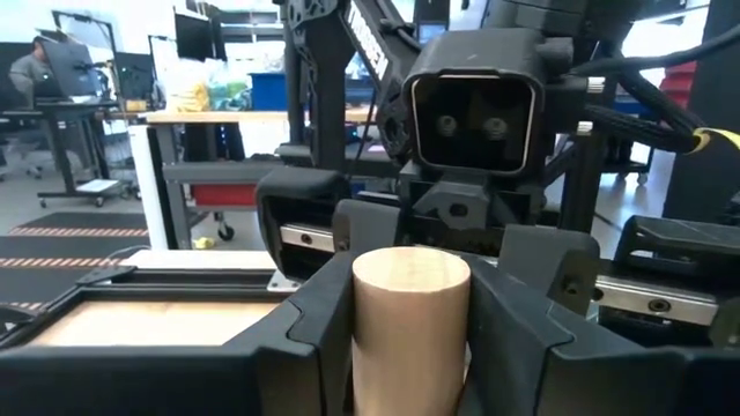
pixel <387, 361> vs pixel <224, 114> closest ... pixel <387, 361>
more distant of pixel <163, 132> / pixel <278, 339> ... pixel <163, 132>
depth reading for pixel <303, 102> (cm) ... 103.6
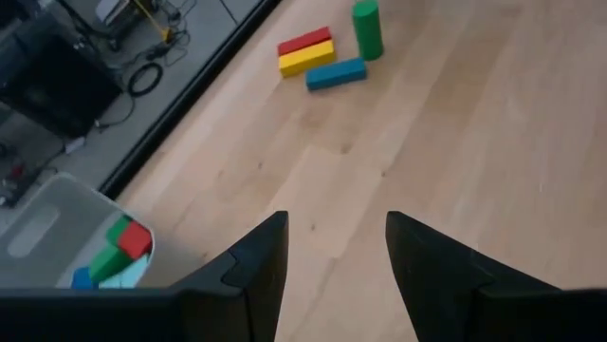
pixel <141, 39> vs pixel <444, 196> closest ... pixel <444, 196>
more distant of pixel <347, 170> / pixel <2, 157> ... pixel <2, 157>
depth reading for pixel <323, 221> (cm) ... 29.1
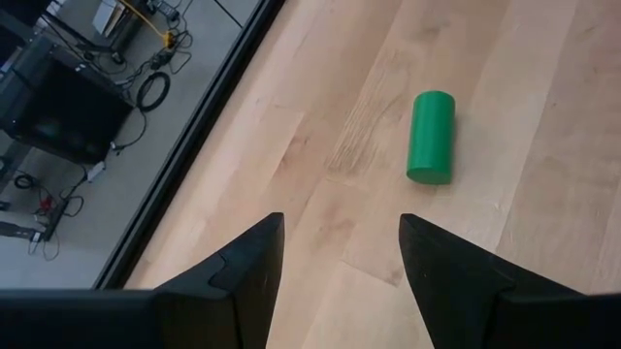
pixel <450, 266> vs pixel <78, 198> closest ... pixel <450, 266>
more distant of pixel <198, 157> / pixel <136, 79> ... pixel <136, 79>
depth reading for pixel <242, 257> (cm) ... 7.3
